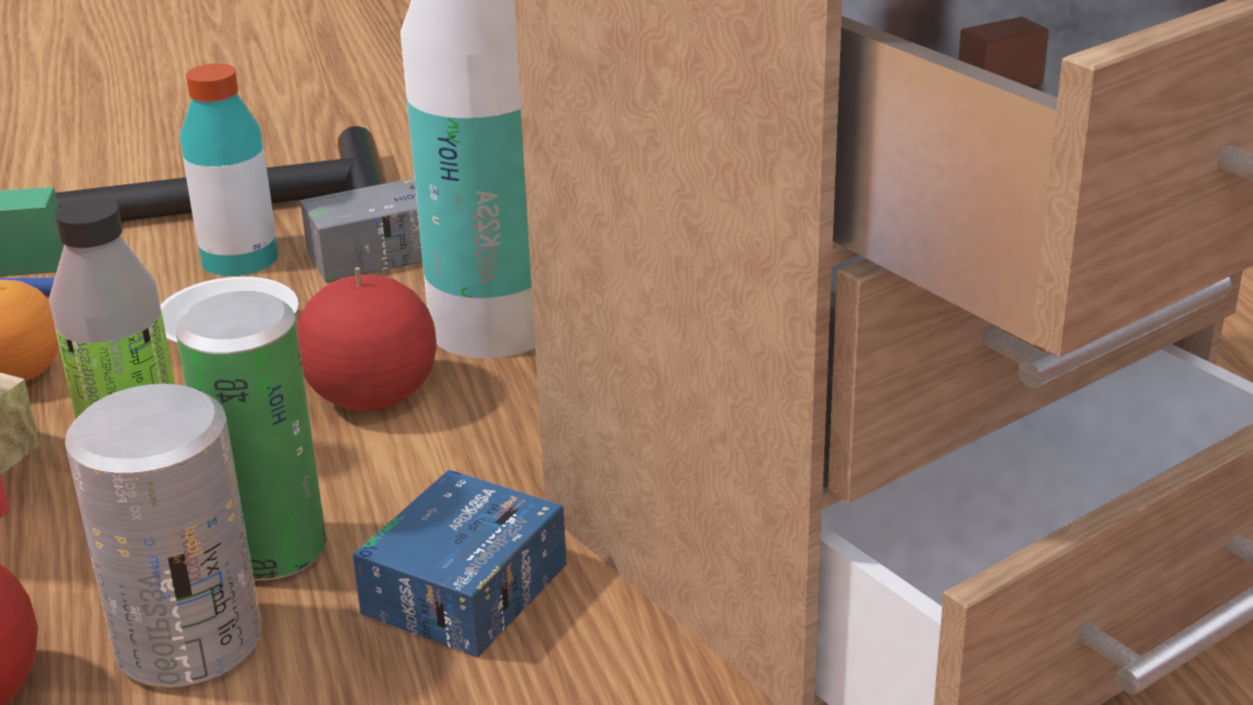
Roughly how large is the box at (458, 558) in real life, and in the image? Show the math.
Physical size ≈ 8.0 cm
Opposite edges: (380, 529), (541, 589)
Size in the image = √((541 - 380)² + (589 - 529)²) = 172 px
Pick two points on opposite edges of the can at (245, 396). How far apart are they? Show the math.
Physical size ≈ 14.0 cm
Opposite edges: (230, 291), (272, 580)
Size in the image = √((272 - 230)² + (580 - 291)²) = 292 px
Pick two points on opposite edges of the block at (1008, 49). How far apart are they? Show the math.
Physical size ≈ 3.7 cm
Opposite edges: (960, 44), (1045, 53)
Size in the image = √((1045 - 960)² + (53 - 44)²) = 85 px
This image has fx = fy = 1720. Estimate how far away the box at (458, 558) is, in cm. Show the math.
Distance from the camera = focal length × physical size / size in the image = 1720 × 8.0 / 172 = 80.0 cm
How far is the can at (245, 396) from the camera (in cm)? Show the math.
Distance from the camera = focal length × physical size / size in the image = 1720 × 14.0 / 292 = 82.5 cm
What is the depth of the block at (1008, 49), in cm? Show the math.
Distance from the camera = focal length × physical size / size in the image = 1720 × 3.7 / 85 = 74.9 cm
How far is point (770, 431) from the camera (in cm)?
67.6
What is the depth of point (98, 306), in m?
0.840
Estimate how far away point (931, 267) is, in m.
0.587
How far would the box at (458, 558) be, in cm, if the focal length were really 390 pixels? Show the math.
Distance from the camera = focal length × physical size / size in the image = 390 × 8.0 / 172 = 18.1 cm
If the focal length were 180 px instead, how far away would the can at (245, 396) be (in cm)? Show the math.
Distance from the camera = focal length × physical size / size in the image = 180 × 14.0 / 292 = 8.6 cm
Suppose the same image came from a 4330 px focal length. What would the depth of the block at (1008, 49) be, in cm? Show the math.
Distance from the camera = focal length × physical size / size in the image = 4330 × 3.7 / 85 = 188.5 cm
